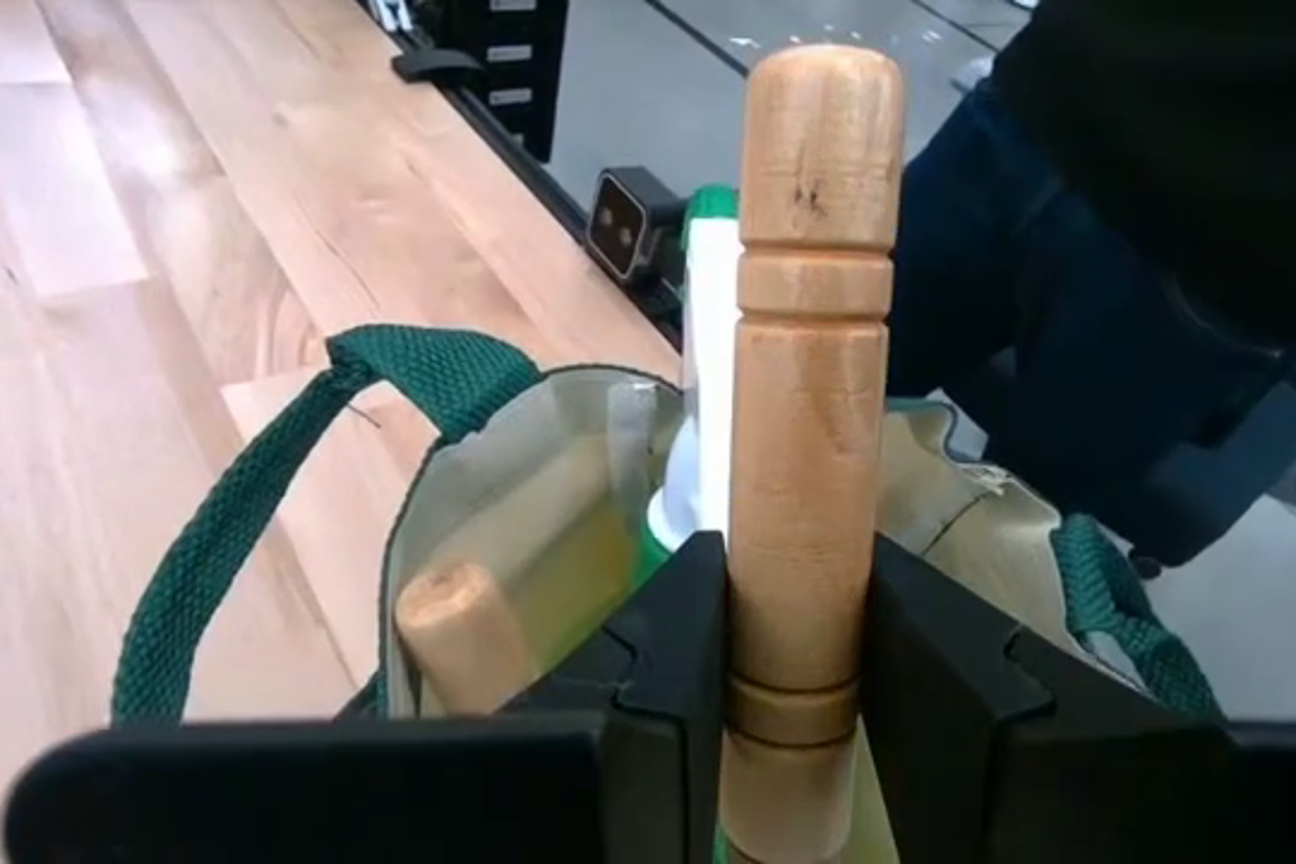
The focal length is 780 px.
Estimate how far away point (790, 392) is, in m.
0.085
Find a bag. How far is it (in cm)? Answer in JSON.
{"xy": [538, 476], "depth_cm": 15.7}
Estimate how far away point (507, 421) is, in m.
0.154
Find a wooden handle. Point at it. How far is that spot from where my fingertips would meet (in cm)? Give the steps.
Where the fingertips would meet: pixel (791, 574), depth ≈ 11.0 cm
Wooden handle: pixel (826, 87), depth ≈ 7.8 cm
Ahead = object depth - fingertip depth = 7.8 - 11.0 = -3.2 cm
Right of the fingertips ≈ 0.1 cm
Down from the fingertips ≈ -5.5 cm
Distance = √(ahead² + right² + down²) = √((-3.2)² + 0.1² + (-5.5)²) = 6.4 cm
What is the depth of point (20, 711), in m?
0.222
